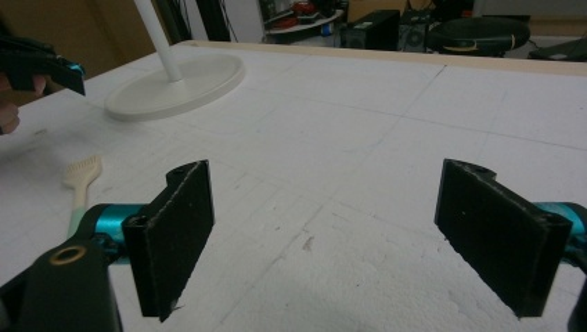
Q: Which is the far one, the spot at (x=269, y=71) or the brush at (x=82, y=172)?
1: the spot at (x=269, y=71) 2: the brush at (x=82, y=172)
A: 1
Q: Need depth of the spot at (x=219, y=209) from the camera.
1: 11.1 centimeters 2: 22.6 centimeters
A: 2
Q: Ranking the spot at (x=458, y=176) and the spot at (x=386, y=275) by distance from the camera, which comes out farther?
1: the spot at (x=458, y=176) 2: the spot at (x=386, y=275)
A: 2
Q: What's the distance to the spot at (x=201, y=275) from the camera position?
1: 27.0 centimeters 2: 40.0 centimeters 3: 12.2 centimeters 4: 18.1 centimeters
A: 4
Q: Straight-line distance, the spot at (x=458, y=176) to the brush at (x=82, y=172)?
1: 32.8 centimeters 2: 55.3 centimeters
A: 1
